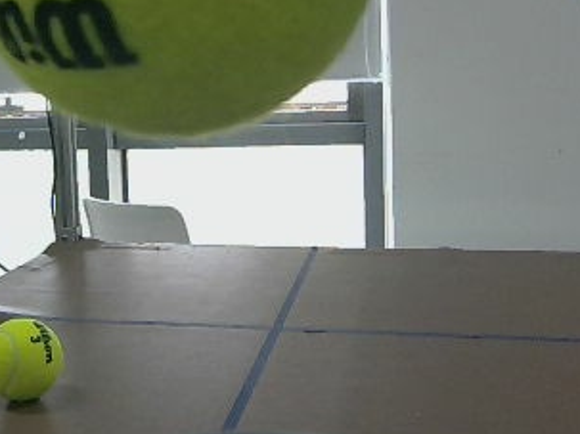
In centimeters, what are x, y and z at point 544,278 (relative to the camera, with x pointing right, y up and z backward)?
(30.9, -7.3, -114.1)

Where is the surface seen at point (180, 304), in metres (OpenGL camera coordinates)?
(-0.126, -0.101, -1.029)

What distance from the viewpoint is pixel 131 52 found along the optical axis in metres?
0.153

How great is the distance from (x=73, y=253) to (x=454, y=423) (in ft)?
2.423

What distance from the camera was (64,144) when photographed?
1354mm

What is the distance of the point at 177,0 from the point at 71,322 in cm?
86.3

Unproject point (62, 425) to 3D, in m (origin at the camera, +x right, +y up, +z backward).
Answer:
(-0.179, -0.164, -0.701)

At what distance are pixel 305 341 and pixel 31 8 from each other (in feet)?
2.532

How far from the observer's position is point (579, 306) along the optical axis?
40.24 inches

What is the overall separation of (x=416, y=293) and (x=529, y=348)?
207 millimetres

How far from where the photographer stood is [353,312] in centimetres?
100.5

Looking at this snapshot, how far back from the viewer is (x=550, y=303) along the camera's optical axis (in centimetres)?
103.9

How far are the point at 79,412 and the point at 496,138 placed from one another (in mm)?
1874

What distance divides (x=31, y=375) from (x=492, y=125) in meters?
1.881

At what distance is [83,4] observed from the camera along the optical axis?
142mm

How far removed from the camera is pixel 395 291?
3.556 feet

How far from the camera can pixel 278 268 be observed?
120.1 cm

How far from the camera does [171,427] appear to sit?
699mm
